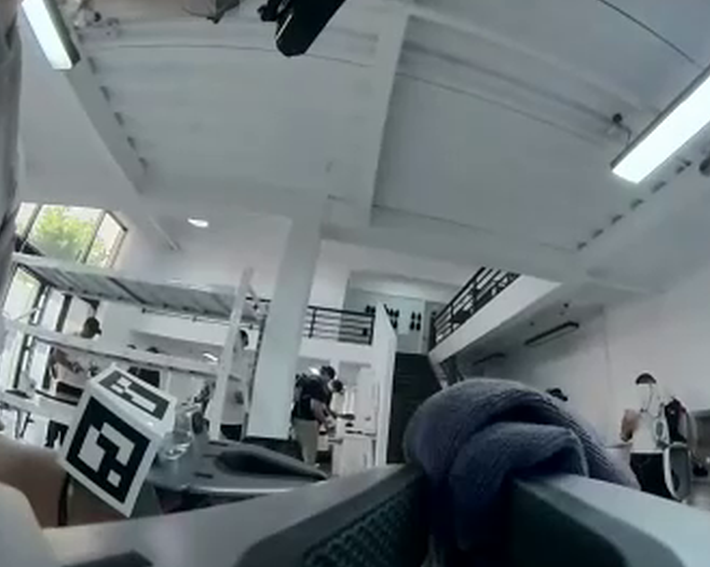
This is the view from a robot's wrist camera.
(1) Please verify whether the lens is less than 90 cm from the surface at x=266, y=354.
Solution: No
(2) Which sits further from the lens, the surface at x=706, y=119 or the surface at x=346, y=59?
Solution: surface at x=346, y=59
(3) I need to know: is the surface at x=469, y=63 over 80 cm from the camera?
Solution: Yes
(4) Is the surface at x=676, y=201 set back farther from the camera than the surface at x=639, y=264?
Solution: No
